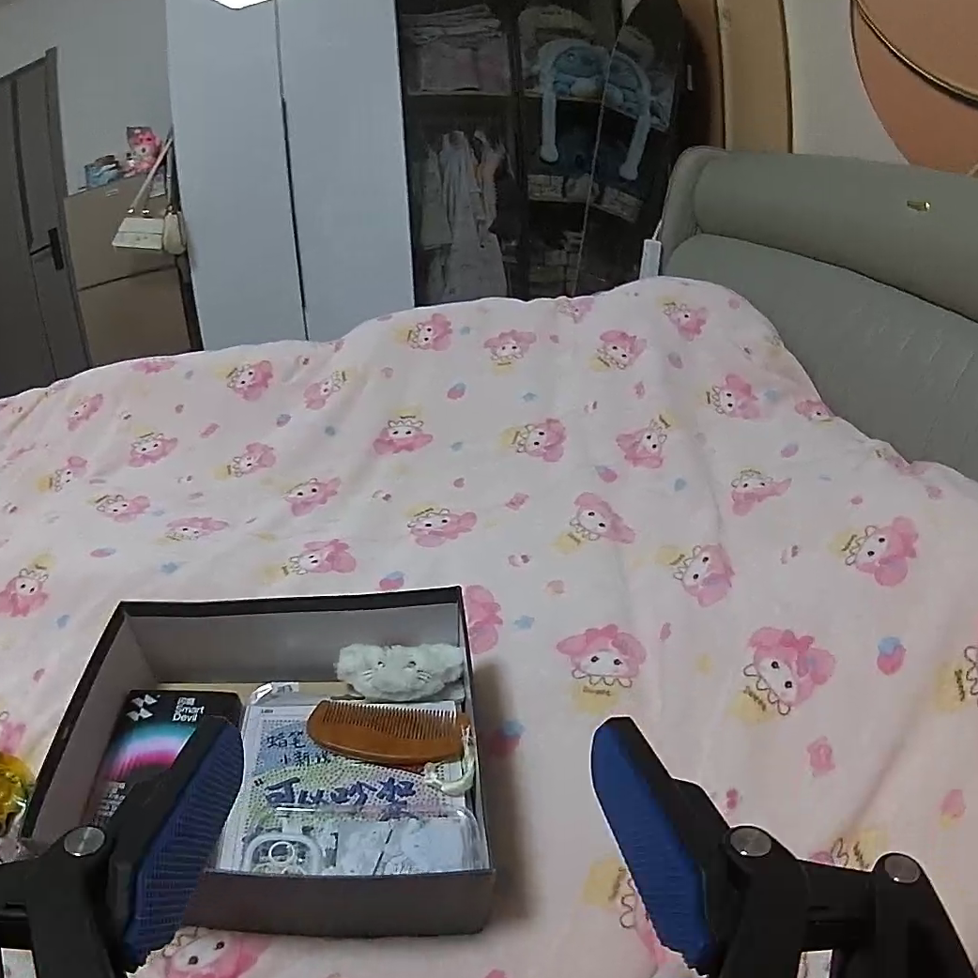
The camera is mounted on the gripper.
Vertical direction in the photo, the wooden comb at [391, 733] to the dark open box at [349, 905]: down.
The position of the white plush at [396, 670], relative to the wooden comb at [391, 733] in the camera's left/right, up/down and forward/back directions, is 0.3 centimeters to the right, 4.4 centimeters up and 2.5 centimeters forward.
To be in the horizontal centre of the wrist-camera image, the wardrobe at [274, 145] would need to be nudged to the right.
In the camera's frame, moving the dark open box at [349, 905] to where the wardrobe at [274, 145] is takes 42.3 centimeters to the left, 159.4 centimeters up and 119.4 centimeters forward.
